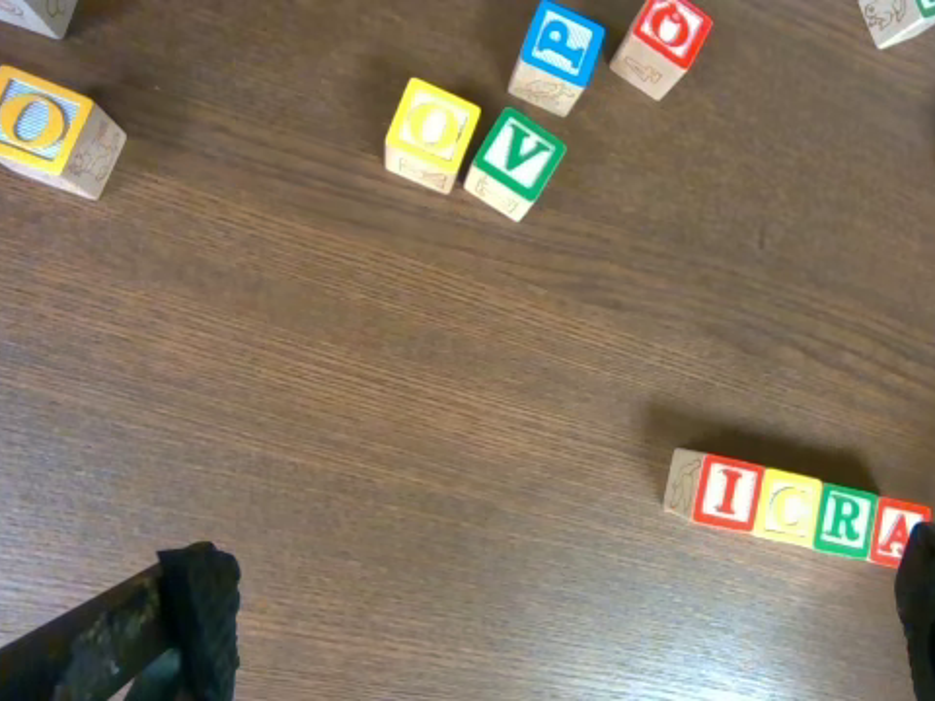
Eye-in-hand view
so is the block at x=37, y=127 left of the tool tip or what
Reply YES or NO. YES
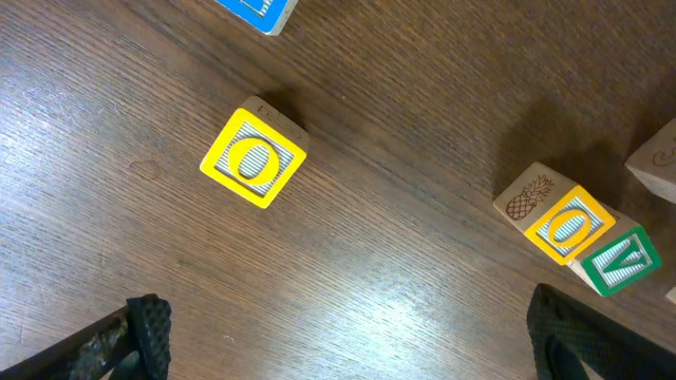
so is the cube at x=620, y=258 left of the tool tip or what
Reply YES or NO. NO
